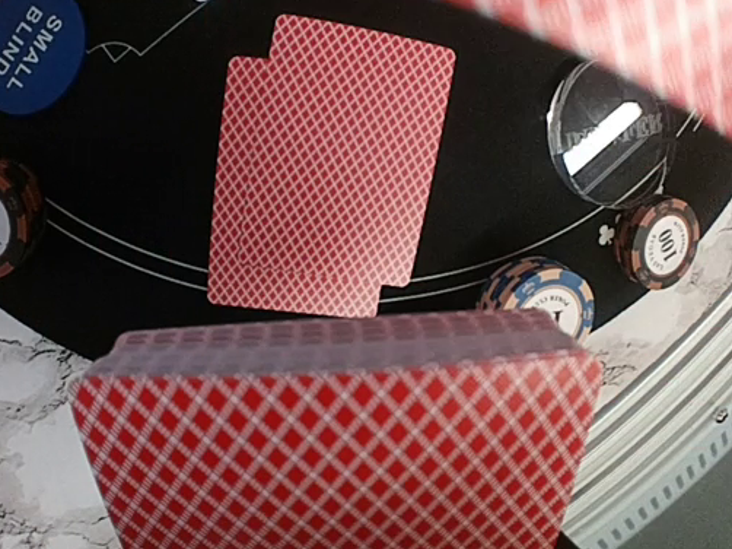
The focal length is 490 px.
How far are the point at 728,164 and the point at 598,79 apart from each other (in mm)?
93

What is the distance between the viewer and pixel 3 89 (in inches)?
5.28

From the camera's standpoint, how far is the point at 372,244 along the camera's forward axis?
0.176m

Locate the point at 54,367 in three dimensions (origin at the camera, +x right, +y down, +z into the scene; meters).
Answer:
(-0.130, 0.039, 0.175)

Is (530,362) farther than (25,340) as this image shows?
No

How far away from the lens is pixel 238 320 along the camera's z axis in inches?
7.01

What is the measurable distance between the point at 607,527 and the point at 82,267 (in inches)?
12.72

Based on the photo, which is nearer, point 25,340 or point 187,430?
point 187,430

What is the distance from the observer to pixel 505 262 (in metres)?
0.187

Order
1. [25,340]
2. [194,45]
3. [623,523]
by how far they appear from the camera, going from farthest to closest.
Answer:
1. [623,523]
2. [25,340]
3. [194,45]

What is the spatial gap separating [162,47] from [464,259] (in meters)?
0.133

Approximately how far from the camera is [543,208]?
0.598ft

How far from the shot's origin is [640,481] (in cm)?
25.1

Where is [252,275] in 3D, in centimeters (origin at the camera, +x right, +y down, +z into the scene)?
(-4.0, 0.0, 17.3)

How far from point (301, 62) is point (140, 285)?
9.8cm

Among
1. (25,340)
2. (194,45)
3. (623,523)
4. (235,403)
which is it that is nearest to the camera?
(235,403)

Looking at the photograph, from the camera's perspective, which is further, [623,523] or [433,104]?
[623,523]

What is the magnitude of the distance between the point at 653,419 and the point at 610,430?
32mm

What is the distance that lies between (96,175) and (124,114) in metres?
0.024

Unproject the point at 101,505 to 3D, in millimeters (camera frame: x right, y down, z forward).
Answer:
(-129, 115, 200)

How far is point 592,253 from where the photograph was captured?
0.192 metres

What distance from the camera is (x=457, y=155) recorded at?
0.171 metres

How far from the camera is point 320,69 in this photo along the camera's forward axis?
155 mm
